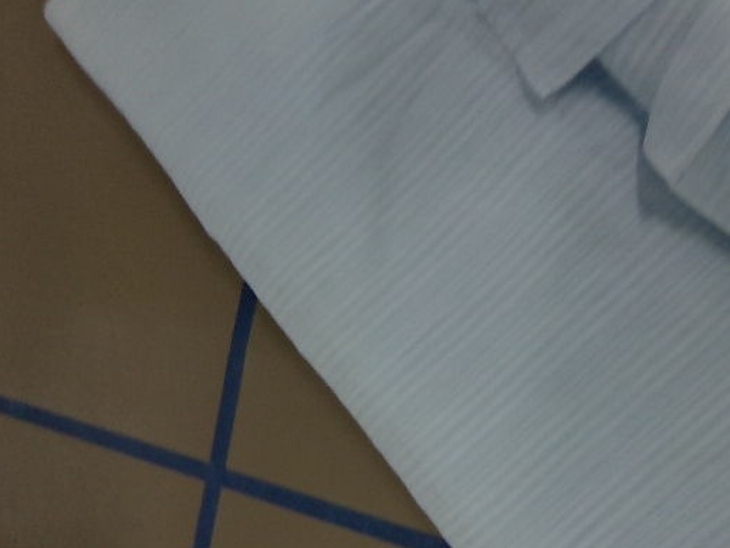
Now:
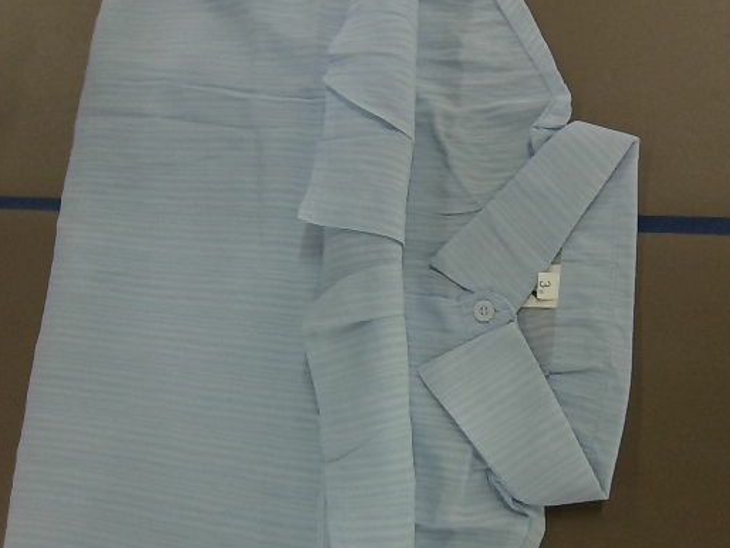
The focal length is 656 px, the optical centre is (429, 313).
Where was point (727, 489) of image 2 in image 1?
out of view
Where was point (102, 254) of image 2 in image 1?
out of view
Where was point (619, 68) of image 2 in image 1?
out of view
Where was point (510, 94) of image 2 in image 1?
out of view
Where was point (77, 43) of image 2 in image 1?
out of view
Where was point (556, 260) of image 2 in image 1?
out of view
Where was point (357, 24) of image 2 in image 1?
out of view
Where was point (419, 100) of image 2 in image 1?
out of view
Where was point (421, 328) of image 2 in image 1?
out of view
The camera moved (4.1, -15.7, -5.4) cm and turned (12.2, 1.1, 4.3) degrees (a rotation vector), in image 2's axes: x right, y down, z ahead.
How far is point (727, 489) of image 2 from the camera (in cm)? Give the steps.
In image 1: out of view, so can't triangulate
Depth ≈ 33.1 cm
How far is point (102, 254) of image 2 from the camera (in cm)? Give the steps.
In image 1: out of view, so can't triangulate
Depth ≈ 45.5 cm
